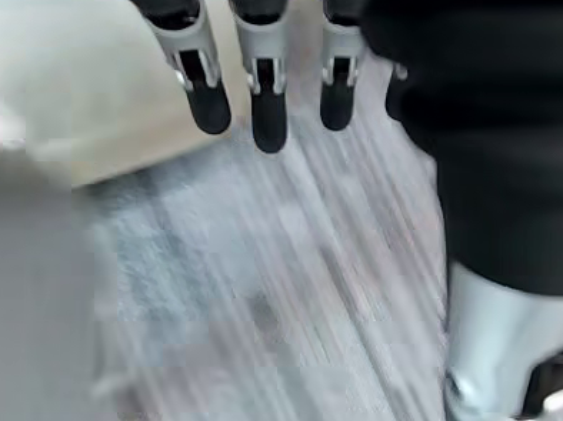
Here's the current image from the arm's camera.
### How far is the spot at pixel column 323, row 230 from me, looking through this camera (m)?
Depth: 0.625 m.

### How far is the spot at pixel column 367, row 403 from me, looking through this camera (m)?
Roughly 0.602 m from the viewpoint.

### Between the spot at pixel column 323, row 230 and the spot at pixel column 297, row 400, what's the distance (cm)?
They're about 23.6 cm apart.

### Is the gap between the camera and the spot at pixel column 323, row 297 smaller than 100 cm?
Yes

